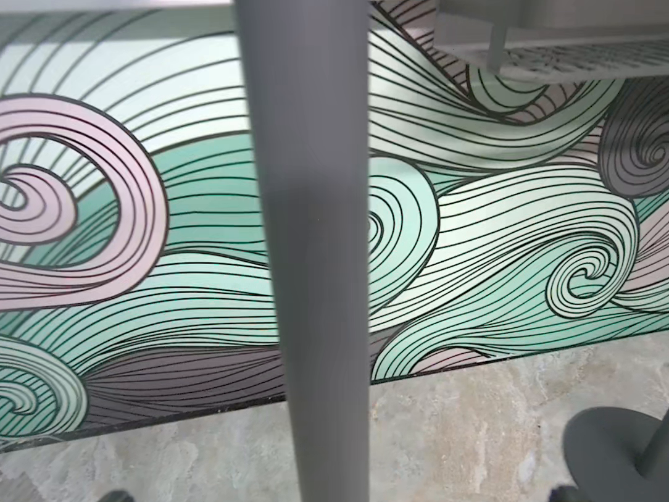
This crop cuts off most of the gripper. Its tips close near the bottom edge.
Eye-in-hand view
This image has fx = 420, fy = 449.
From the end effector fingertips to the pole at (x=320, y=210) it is 65 millimetres.
